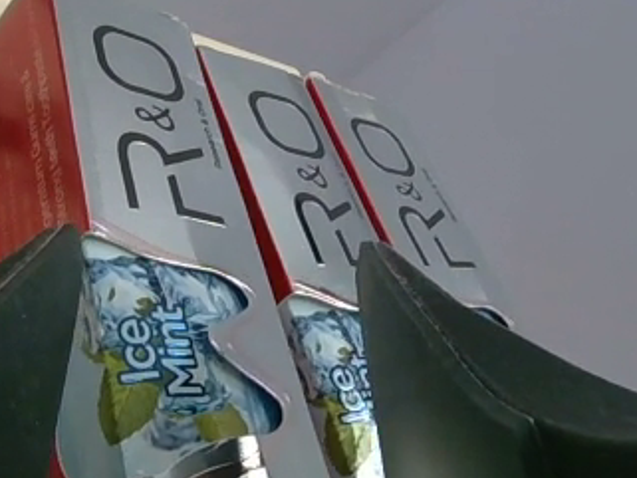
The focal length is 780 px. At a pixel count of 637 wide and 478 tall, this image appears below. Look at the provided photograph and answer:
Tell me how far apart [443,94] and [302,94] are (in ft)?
2.19

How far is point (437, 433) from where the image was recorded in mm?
77

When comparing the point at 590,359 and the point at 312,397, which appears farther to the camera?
the point at 590,359

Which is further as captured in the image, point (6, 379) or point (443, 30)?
point (443, 30)

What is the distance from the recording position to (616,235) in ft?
2.66

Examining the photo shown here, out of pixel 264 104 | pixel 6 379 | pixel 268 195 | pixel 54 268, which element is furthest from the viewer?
pixel 264 104

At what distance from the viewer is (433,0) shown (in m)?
0.84

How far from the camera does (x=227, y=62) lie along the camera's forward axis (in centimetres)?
22.1

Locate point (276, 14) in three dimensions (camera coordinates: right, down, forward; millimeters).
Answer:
(-38, -204, 692)

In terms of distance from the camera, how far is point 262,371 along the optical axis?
15.9 cm

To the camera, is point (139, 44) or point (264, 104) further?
point (264, 104)

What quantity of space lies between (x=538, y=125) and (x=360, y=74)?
0.22m

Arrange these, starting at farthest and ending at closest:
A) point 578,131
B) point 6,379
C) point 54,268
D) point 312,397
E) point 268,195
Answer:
point 578,131 → point 268,195 → point 312,397 → point 54,268 → point 6,379

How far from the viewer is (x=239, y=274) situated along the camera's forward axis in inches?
6.76

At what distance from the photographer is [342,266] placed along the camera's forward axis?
0.20 meters

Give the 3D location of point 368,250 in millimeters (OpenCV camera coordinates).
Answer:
(8, 2, 136)

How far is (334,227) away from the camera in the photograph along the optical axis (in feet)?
0.68

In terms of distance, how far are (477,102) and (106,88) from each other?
0.73 metres

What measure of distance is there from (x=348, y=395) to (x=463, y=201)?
2.417 ft

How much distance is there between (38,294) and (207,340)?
0.141ft

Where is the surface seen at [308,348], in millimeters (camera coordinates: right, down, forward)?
(-3, 24, 179)

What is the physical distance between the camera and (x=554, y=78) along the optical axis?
80.9cm

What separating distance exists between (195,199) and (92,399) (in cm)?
5.6
